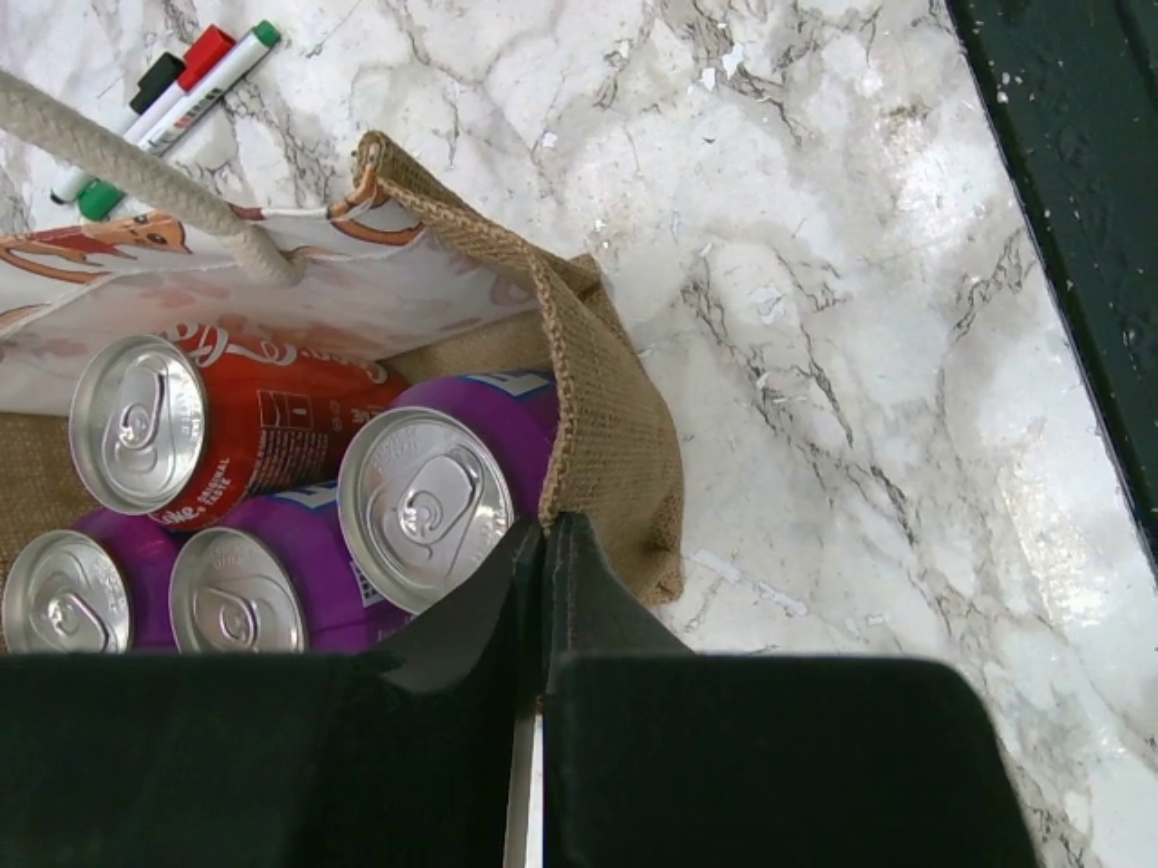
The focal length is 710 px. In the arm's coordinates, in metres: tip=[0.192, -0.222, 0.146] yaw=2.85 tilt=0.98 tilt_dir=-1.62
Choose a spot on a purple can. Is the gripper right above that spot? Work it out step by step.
Purple can: pixel (266, 579)
Going straight down, the gripper lands at: (634, 519)
Offset right in the picture ~ -0.088 m
Offset up in the picture ~ -0.016 m
Picture right, in the arm's axes = (cos(yaw), sin(yaw)) = (cos(2.85), sin(2.85)) = (-0.958, 0.287)
Picture up, in the arm's axes = (-sin(yaw), cos(yaw)) = (-0.287, -0.958)
Move = offset right * picture right + offset up * picture up = -0.088 * (-0.958, 0.287) + (-0.016) * (-0.287, -0.958) = (0.089, -0.010) m
New position = tip + move = (0.192, -0.222) + (0.089, -0.010) = (0.281, -0.232) m
Distance to move = sqrt(0.089**2 + (-0.010)**2) = 0.090 m
Lined up (within 0.02 m)? 0.090 >= 0.02, so no
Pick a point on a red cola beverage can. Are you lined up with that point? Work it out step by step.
Red cola beverage can: pixel (194, 420)
Going straight down, the gripper lands at: (634, 519)
Offset right in the picture ~ -0.116 m
Offset up in the picture ~ 0.028 m
Picture right, in the arm's axes = (cos(yaw), sin(yaw)) = (cos(2.85), sin(2.85)) = (-0.958, 0.287)
Picture up, in the arm's axes = (-sin(yaw), cos(yaw)) = (-0.287, -0.958)
Move = offset right * picture right + offset up * picture up = -0.116 * (-0.958, 0.287) + 0.028 * (-0.287, -0.958) = (0.103, -0.060) m
New position = tip + move = (0.192, -0.222) + (0.103, -0.060) = (0.295, -0.282) m
Distance to move = sqrt(0.103**2 + (-0.060)**2) = 0.119 m
Lined up (within 0.02 m)? 0.119 >= 0.02, so no
